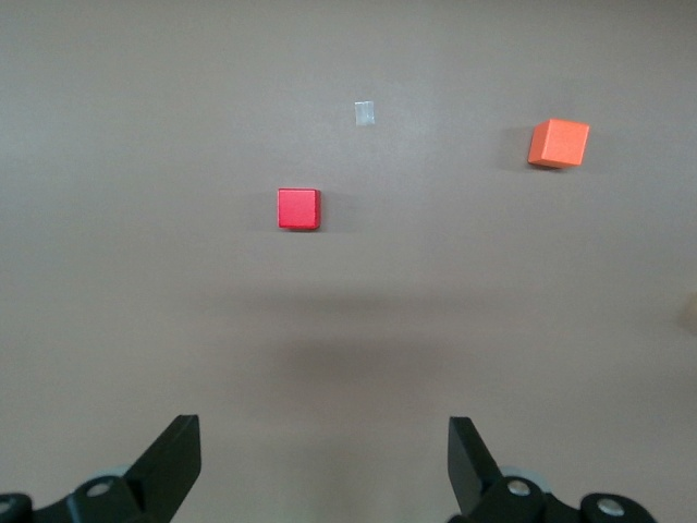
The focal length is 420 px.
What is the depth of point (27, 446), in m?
0.658
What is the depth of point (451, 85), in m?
0.543
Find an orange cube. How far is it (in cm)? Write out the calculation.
Position in the image: (558, 146)
Opposite edges: (533, 138), (584, 148)
Apparent size = √((584 - 533)² + (148 - 138)²) = 52 px
True size ≈ 6.2 cm
Distance from the camera = focal length × true size / apparent size = 420 × 6.2 / 52 = 50.1 cm
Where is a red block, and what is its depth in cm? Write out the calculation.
Position in the image: (298, 204)
Opposite edges: (278, 209), (319, 209)
Apparent size = 319 - 278 = 41 px
True size ≈ 5.2 cm
Distance from the camera = focal length × true size / apparent size = 420 × 5.2 / 41 = 53.3 cm
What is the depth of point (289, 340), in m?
0.613
